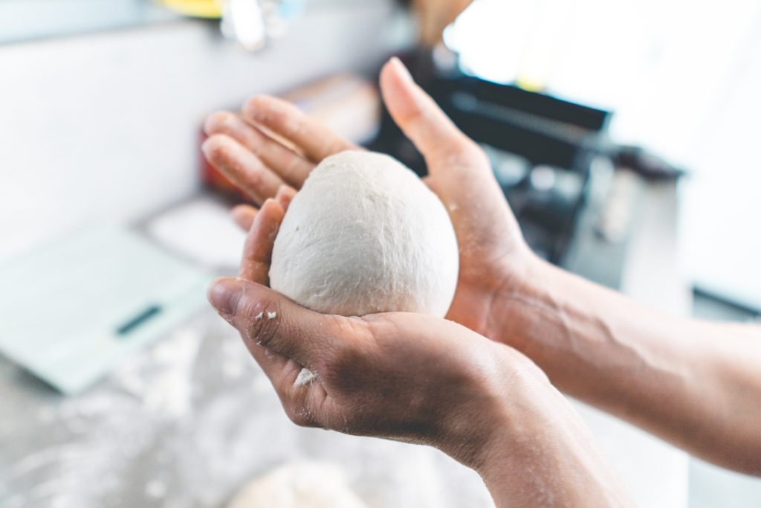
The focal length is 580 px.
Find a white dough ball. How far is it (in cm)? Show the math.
Position in the image: (366, 241)
Endpoints: (280, 227), (458, 257)
Size in pixels = sqrt((458 - 280)^2 + (257 - 227)^2) = 181 px
Real size: about 9.3 cm
Distance from the camera = focal length * real size / size in pixels = 580 * 9.3 / 181 = 29.8 cm
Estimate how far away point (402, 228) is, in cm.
29.9
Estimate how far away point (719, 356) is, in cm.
37.7
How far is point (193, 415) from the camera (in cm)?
38.7
